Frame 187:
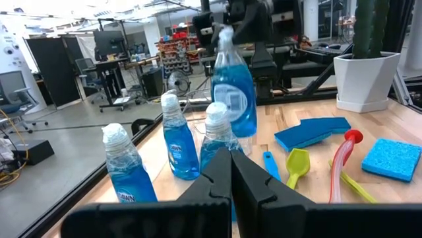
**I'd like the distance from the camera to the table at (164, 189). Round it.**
Approx. 38 centimetres

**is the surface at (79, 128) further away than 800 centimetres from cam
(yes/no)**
No

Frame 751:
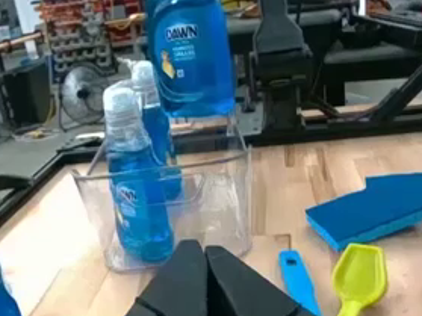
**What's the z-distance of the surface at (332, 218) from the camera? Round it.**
Approx. 46 centimetres

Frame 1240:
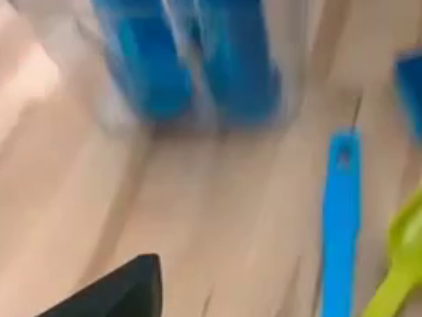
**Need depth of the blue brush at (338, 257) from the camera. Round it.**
Approx. 27 centimetres

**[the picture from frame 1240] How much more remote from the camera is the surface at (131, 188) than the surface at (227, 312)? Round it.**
Approx. 7 centimetres

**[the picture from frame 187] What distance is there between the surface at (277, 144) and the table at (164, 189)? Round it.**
Approx. 25 centimetres

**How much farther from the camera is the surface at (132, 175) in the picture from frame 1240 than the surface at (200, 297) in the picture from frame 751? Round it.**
27 centimetres

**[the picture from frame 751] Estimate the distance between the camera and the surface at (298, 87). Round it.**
Approx. 72 centimetres

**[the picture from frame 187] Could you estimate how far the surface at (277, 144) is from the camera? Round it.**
Approx. 47 centimetres

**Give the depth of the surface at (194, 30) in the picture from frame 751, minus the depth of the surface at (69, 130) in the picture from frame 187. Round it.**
-301 centimetres

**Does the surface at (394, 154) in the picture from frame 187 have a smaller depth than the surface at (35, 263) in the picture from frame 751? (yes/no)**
Yes

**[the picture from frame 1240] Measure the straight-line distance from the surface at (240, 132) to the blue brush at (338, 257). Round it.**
Approx. 12 centimetres

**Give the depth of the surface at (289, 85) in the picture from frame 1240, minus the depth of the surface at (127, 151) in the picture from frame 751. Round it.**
-6 centimetres

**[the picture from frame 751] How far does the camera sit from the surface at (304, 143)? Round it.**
Approx. 70 centimetres

